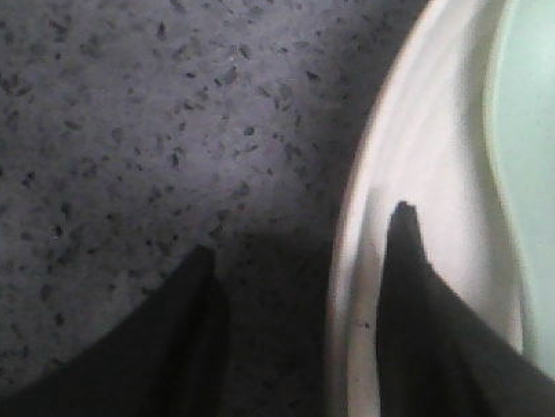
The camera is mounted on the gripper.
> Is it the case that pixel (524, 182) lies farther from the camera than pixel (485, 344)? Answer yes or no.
yes
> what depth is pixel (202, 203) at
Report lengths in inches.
around 5.4in
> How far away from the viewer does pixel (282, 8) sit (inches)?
around 5.7in
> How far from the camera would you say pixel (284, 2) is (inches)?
around 5.7in
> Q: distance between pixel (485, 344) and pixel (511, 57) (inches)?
around 3.1in
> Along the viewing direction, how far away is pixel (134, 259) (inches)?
around 5.2in
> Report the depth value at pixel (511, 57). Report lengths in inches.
around 5.7in
